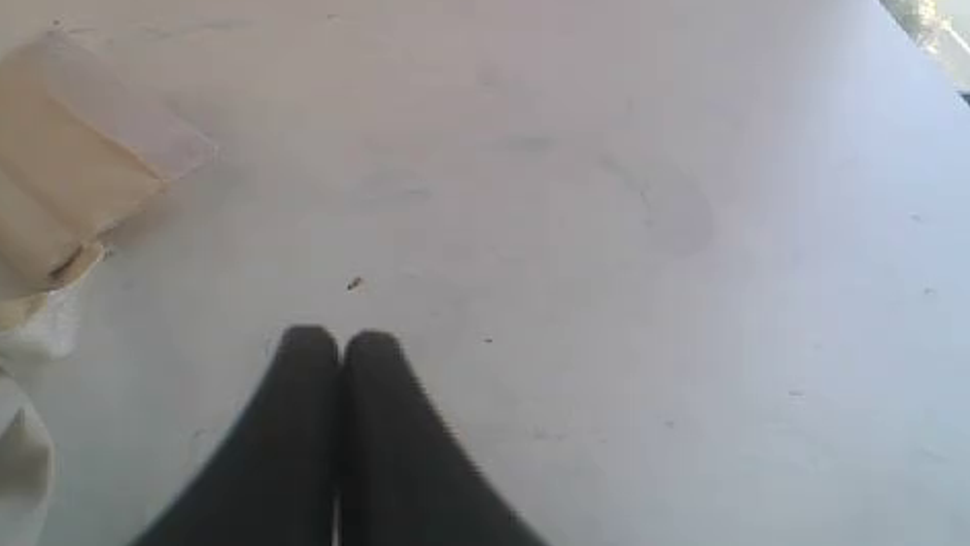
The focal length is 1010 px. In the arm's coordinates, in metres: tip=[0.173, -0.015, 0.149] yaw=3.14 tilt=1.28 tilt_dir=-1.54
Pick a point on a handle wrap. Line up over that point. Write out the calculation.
Handle wrap: pixel (44, 157)
Going straight down, the gripper lands: below the image
Error right in the image: about -0.117 m
Error up in the image: about 0.219 m
Image right, in the arm's axes = (cos(yaw), sin(yaw)) = (cos(3.14), sin(3.14)) = (-1.000, 0.002)
Image up, in the arm's axes = (-sin(yaw), cos(yaw)) = (-0.002, -1.000)
Move = error right * image right + error up * image up = -0.117 * (-1.000, 0.002) + 0.219 * (-0.002, -1.000) = (0.117, -0.219) m
Goal = tip + move = (0.173, -0.015) + (0.117, -0.219) = (0.290, -0.234) m
Length of the move = sqrt(0.117^2 + (-0.219)^2) = 0.248 m
Lined up before moving (within 0.02 m)? 0.248 >= 0.02, so no
